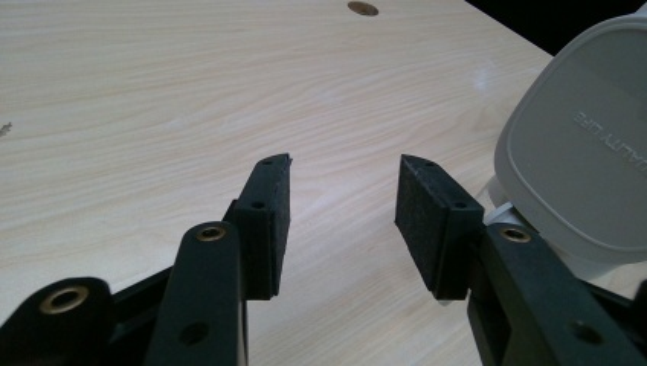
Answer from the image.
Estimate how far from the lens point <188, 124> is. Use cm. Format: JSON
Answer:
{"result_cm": 28.2}
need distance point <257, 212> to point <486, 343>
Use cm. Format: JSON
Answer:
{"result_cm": 5.8}
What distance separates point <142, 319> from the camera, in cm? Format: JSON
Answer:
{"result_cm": 6.5}
